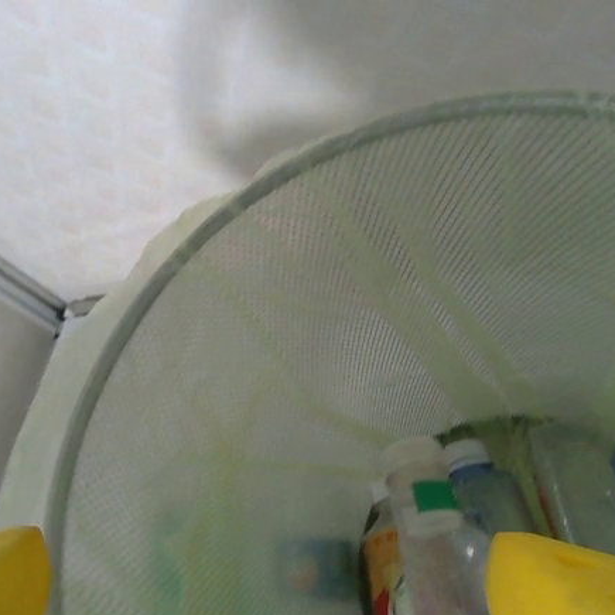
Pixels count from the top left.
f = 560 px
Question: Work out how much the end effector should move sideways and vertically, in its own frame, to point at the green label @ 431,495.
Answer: right by 9.8 cm, down by 15.1 cm

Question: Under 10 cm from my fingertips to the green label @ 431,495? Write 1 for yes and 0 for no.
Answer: 0

